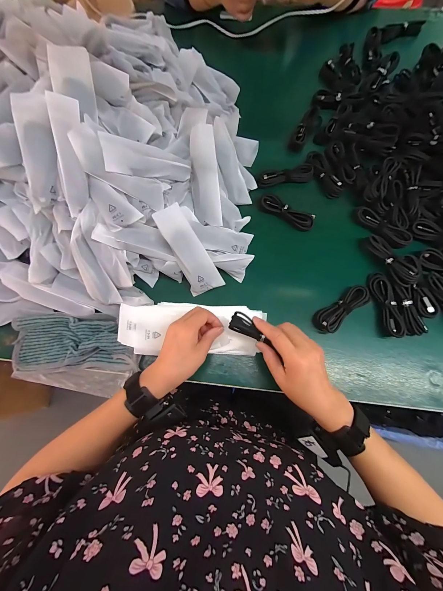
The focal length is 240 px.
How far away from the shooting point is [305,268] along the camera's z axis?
513mm

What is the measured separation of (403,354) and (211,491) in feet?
1.23

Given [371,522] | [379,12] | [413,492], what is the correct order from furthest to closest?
[379,12]
[413,492]
[371,522]

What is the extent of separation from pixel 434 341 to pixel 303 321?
0.21 m

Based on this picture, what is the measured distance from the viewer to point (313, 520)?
0.20 m

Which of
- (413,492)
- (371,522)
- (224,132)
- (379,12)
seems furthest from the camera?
(379,12)

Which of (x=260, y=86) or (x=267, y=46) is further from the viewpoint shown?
(x=260, y=86)

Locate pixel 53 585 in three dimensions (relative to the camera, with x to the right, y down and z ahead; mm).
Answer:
(-109, 188, 154)

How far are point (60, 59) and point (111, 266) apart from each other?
0.955 ft

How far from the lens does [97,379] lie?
0.39 m

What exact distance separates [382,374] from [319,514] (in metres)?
0.26

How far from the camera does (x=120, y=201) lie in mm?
361

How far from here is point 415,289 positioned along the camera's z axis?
0.41 meters

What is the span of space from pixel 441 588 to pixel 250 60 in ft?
3.71

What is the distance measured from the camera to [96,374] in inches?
15.52

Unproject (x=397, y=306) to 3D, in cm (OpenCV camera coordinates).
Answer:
(29.6, 1.9, 40.0)

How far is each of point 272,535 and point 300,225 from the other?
0.44 m

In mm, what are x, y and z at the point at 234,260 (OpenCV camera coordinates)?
(23, -62, 418)

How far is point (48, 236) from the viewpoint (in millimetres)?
382

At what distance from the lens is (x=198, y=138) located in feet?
1.28

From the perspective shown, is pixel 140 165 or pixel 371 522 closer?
pixel 371 522

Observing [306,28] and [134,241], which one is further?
[306,28]

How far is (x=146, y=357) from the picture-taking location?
0.41 metres
